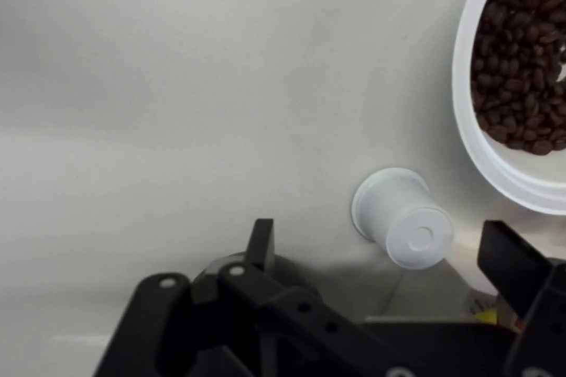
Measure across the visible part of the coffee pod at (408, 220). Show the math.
True size ≈ 6.1 cm
Endpoints: (362, 182), (446, 251)
Size in pixels = √((446 - 362)² + (251 - 182)²) = 109 px
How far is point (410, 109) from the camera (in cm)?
21.8
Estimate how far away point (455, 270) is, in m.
0.258
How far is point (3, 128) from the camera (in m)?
0.198
